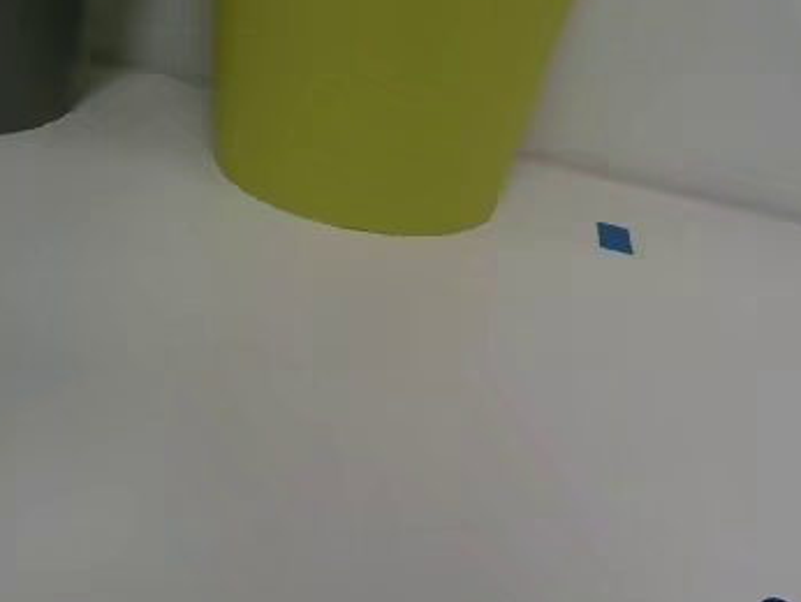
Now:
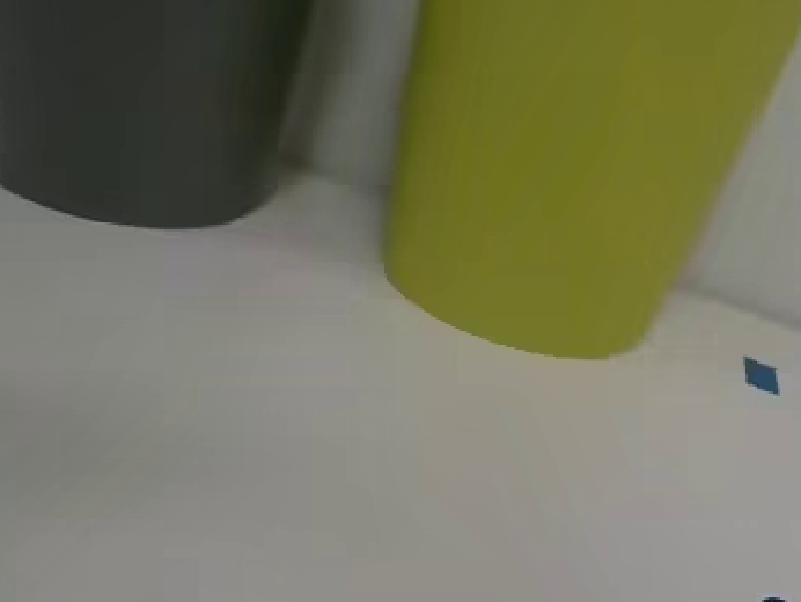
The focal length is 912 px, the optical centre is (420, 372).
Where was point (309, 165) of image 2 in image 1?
[121, 59]
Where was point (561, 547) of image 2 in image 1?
[424, 427]
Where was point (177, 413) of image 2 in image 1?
out of view
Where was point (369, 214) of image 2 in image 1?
[194, 105]
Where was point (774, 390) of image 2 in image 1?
[629, 251]
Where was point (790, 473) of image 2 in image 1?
[648, 329]
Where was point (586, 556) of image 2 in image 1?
[451, 434]
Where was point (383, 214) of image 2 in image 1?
[210, 104]
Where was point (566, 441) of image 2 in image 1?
[421, 320]
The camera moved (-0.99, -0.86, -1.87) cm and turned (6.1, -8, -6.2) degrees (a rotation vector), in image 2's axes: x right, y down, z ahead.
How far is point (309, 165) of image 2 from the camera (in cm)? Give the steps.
Same point in image 1: (121, 59)
Lens distortion: small
Without the rotation = (121, 59) rotated by (-6.1, 8, 6.2) degrees = (291, 151)
Parallax in x = 291 - 309 = -18 px
Pixels from centre = 291 - 420 = -129 px
Depth = (focal length * move right - pixels from centre * move ahead) / parallax = (912 * (-0.99) - (-129) * (-1.87)) / (-18) = (-902.88 - 241.23) / (-18) = -1144.11 / (-18) = 63.6 cm
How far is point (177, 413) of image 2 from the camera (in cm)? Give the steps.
Same point in image 1: out of view, so can't triangulate
Depth by eye ≈ 34.2 cm
